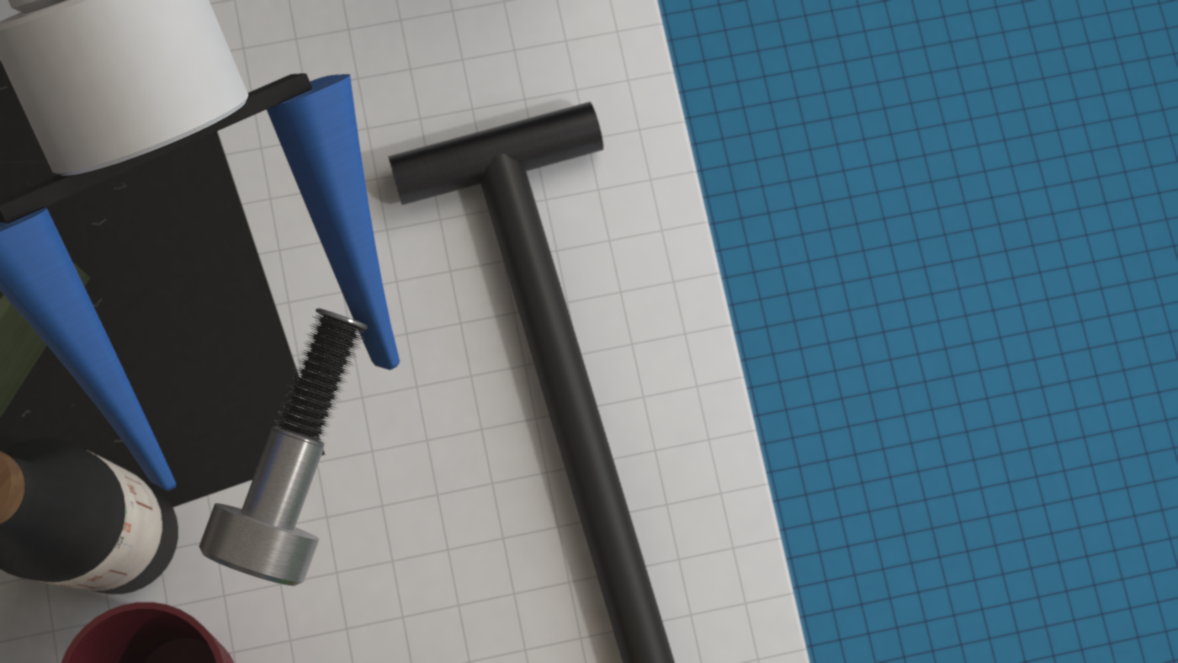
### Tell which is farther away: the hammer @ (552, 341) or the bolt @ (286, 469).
the hammer

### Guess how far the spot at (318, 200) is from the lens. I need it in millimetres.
approx. 565 millimetres

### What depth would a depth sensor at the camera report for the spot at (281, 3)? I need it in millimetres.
approx. 897 millimetres

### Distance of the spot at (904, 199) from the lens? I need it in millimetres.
approx. 1787 millimetres

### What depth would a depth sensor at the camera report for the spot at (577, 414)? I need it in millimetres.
approx. 832 millimetres

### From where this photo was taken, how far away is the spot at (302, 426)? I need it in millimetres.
approx. 569 millimetres

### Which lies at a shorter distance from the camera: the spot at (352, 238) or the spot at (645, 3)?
the spot at (352, 238)

